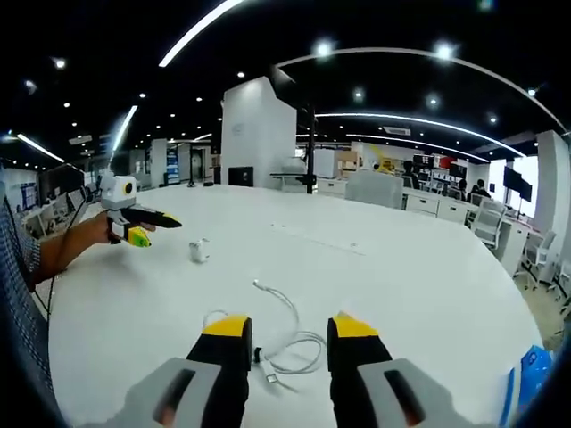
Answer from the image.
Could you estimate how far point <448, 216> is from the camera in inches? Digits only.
63.2
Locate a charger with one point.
<198, 251>
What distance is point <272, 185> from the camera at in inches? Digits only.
119.2
